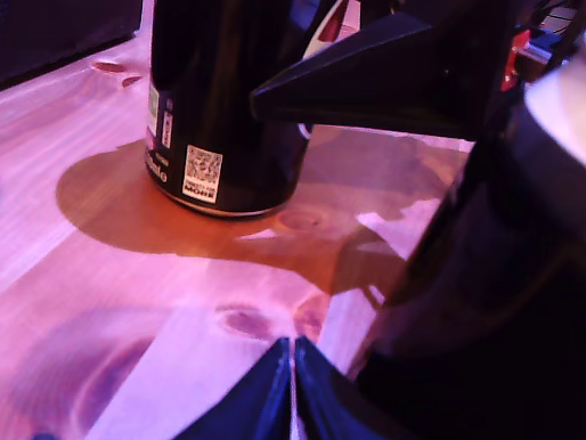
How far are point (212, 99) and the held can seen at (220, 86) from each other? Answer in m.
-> 0.006 m.
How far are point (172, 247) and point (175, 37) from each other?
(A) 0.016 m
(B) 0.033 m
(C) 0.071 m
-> C
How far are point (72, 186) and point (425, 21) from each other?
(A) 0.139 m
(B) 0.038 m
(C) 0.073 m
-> A
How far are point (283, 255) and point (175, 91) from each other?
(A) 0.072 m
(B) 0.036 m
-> A
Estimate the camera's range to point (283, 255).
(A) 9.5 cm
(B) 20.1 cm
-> B
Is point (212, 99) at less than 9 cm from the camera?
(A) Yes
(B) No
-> B
